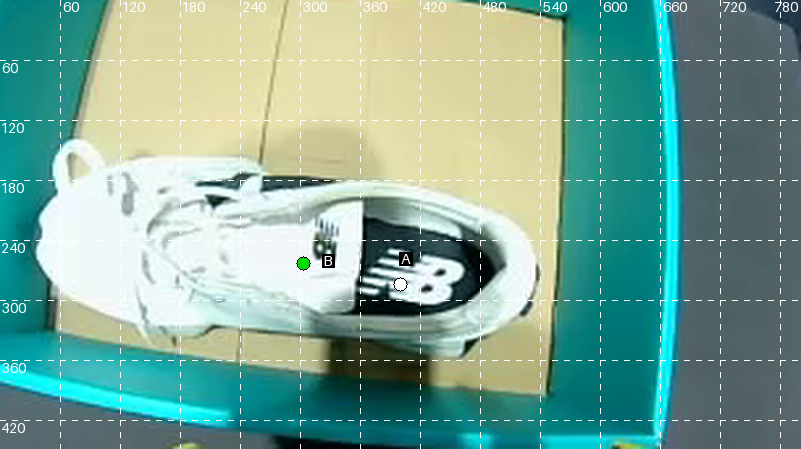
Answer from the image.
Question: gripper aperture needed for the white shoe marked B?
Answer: The white shoe marked B is roughly 0.073 m across.

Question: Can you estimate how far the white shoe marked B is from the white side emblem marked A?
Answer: The Euclidean distance from the white side emblem marked A to the white shoe marked B measures 0.074 m.

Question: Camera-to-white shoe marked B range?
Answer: The white shoe marked B has a depth from the camera of 0.258 m.

